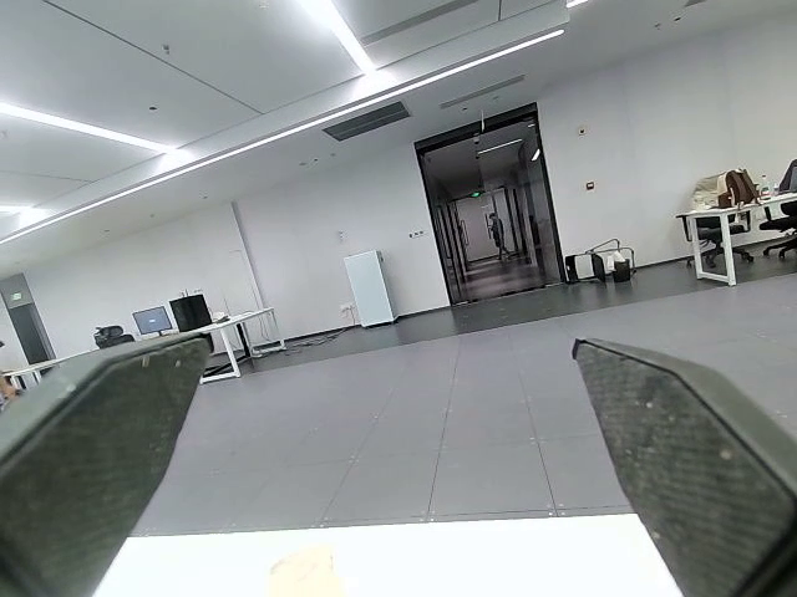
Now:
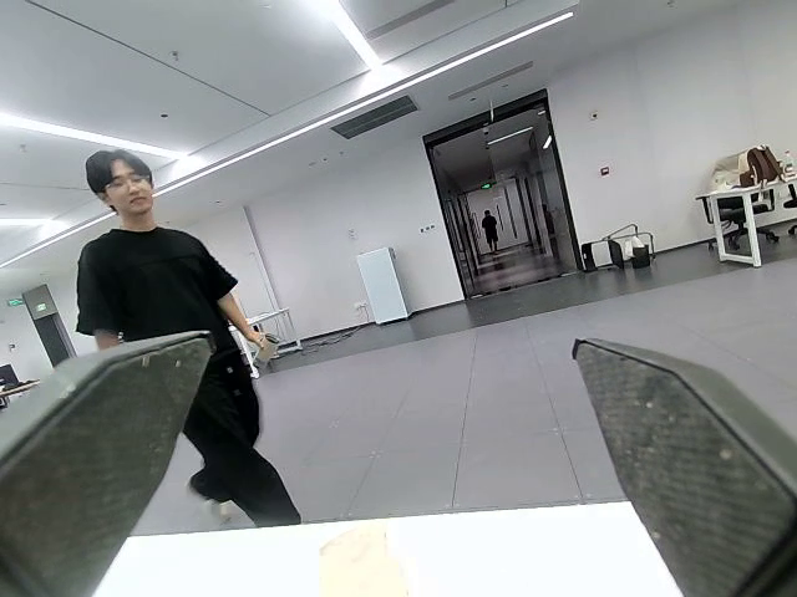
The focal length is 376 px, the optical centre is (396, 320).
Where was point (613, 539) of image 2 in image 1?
[571, 556]
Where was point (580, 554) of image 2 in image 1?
[540, 570]
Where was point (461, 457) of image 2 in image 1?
[439, 463]
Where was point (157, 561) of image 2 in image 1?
[125, 567]
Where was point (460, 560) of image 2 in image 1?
[425, 573]
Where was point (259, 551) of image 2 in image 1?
[229, 560]
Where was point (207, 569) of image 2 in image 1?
[175, 577]
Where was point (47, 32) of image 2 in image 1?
[37, 20]
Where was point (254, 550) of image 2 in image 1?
[224, 559]
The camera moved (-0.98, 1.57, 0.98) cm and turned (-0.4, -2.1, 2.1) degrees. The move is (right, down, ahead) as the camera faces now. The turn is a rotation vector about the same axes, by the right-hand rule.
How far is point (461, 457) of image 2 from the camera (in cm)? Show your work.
In image 1: (439, 463)
Lens distortion: small
Corrected for the turn = (439, 463) rotated by (0.4, 2.1, -2.1) degrees = (458, 459)
Parallax in x = 458 − 461 = -3 px, too small to triangulate
Depth by eye ≈ 175.8 cm
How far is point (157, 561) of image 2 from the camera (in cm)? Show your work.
In image 1: (125, 567)
Lens distortion: small
Corrected for the turn = (125, 567) rotated by (0.4, 2.1, -2.1) degrees = (155, 566)
Parallax in y = 566 − 561 = 5 px, too small to triangulate
Depth by eye ≈ 50.8 cm
